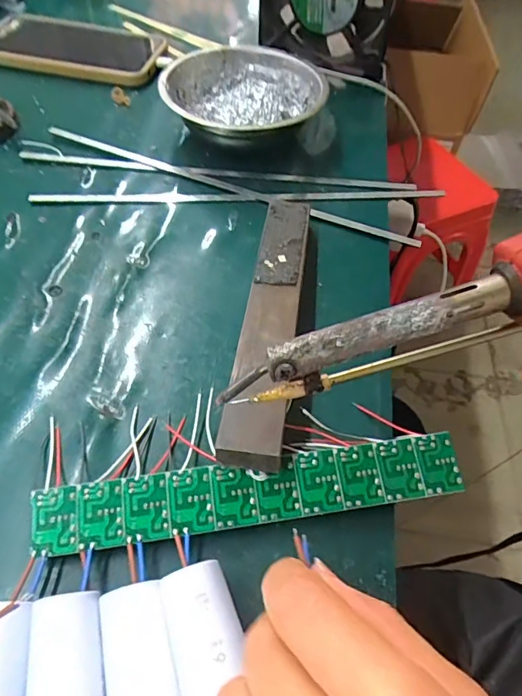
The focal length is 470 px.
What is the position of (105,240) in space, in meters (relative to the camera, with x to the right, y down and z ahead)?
(-0.104, -0.072, 0.316)

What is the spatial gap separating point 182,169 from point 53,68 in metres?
0.204

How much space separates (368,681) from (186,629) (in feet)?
0.272

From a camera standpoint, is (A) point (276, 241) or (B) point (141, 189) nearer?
(A) point (276, 241)

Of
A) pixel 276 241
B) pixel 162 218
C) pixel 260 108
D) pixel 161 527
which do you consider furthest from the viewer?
pixel 260 108

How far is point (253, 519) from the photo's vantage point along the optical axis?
0.675 feet

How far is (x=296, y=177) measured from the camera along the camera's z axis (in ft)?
1.171

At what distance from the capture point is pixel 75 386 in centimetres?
25.1

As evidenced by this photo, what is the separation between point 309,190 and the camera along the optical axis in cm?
35.6

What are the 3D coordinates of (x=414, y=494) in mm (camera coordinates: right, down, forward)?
(70, 66, 214)

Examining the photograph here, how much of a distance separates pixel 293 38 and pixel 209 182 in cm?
25.0

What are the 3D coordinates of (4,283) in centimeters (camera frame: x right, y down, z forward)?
(-15.8, -4.0, 29.2)

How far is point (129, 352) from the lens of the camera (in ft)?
0.871

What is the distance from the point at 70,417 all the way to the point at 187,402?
0.059 meters

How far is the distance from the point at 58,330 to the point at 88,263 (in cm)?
5.5

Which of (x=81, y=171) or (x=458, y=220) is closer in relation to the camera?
(x=81, y=171)

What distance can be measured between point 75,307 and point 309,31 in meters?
0.379

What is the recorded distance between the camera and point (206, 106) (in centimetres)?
40.2

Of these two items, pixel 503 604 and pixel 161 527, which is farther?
pixel 503 604

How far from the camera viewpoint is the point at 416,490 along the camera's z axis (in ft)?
0.704

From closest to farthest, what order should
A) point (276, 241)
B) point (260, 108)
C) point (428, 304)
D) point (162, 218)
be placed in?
point (428, 304)
point (276, 241)
point (162, 218)
point (260, 108)

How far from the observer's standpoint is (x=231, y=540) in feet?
0.688

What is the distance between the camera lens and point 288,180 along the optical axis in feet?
1.175
